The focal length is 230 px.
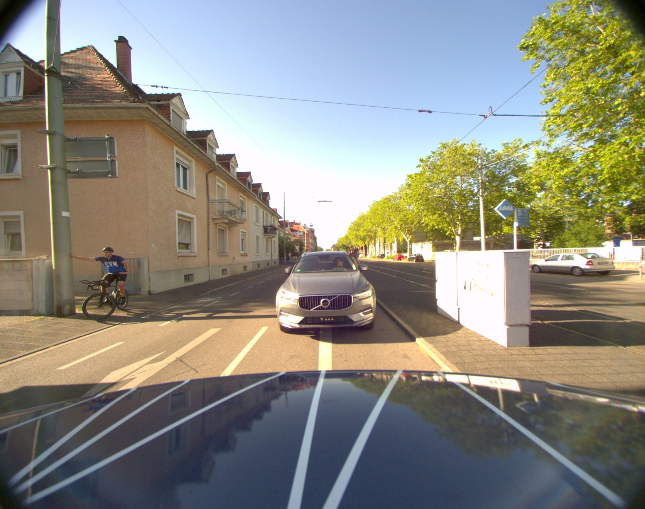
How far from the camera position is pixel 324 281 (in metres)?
4.81

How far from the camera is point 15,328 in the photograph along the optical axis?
531 cm

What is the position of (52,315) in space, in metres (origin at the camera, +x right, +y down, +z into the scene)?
(-6.87, 1.49, 5.74)

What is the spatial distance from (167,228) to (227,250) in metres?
6.30

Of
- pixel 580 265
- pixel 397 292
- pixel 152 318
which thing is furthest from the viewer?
pixel 580 265

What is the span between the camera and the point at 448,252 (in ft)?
119

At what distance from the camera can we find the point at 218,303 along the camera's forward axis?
27.7 ft

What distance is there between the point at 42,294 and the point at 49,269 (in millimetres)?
646

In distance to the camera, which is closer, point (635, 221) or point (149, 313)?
point (149, 313)

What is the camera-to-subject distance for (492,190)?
94.5ft

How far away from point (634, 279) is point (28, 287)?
24.6 meters

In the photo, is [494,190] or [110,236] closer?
[110,236]

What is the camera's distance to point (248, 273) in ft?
67.0

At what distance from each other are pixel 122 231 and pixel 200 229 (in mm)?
4163

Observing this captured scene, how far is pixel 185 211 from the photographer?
11785mm

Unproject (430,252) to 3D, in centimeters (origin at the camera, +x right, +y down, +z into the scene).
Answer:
(1996, -89, 4230)

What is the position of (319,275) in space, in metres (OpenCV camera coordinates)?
(-0.13, 0.51, 6.40)

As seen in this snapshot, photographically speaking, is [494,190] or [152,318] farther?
[494,190]

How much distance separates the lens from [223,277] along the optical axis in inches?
628

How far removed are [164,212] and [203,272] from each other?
4208mm

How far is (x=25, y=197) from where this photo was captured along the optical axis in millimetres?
9191

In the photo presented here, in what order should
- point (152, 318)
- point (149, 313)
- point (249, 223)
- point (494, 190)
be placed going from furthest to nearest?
point (494, 190) → point (249, 223) → point (149, 313) → point (152, 318)

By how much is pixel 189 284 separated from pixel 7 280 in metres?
6.35
